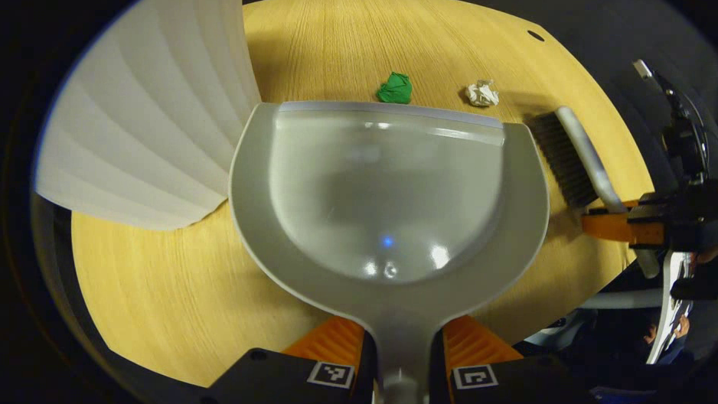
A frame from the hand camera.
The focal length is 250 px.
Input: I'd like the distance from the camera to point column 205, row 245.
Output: roughly 167 millimetres
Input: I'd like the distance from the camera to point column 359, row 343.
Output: roughly 90 millimetres
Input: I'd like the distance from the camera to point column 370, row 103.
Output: roughly 153 millimetres
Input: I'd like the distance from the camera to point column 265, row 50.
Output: roughly 233 millimetres
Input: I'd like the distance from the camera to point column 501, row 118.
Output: roughly 234 millimetres
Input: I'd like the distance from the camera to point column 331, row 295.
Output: roughly 117 millimetres
